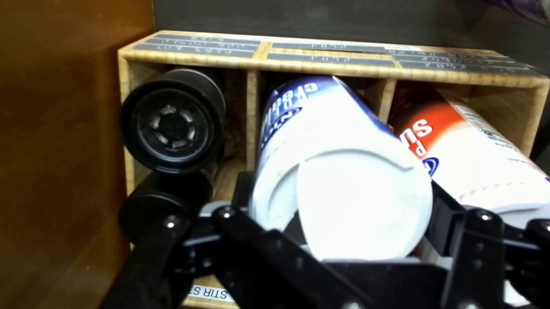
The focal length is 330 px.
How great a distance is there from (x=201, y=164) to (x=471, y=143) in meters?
0.159

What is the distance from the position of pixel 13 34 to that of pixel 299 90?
0.150m

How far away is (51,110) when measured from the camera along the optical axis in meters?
0.188

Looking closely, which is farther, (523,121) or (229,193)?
(229,193)

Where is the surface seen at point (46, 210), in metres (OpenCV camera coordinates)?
(-0.134, 0.033, 0.192)

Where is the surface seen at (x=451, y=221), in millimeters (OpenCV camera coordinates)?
(69, 27, 129)

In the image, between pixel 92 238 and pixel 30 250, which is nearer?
pixel 30 250

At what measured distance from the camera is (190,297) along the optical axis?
0.286 metres

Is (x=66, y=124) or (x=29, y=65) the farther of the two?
(x=66, y=124)

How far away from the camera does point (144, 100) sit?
184 millimetres

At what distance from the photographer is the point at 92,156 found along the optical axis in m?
0.231

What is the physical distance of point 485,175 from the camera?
160mm

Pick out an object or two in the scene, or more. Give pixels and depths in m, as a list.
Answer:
- wooden cabinet panel [68,149]: 0.205 m
- blue container [300,109]: 0.171 m
- red container [426,123]: 0.220 m
- pale wooden box [331,69]: 0.227 m

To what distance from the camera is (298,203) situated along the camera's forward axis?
136 mm

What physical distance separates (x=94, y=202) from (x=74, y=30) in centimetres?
11.8

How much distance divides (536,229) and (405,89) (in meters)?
0.178

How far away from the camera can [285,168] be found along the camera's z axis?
0.137 metres

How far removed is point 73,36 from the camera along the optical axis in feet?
0.659
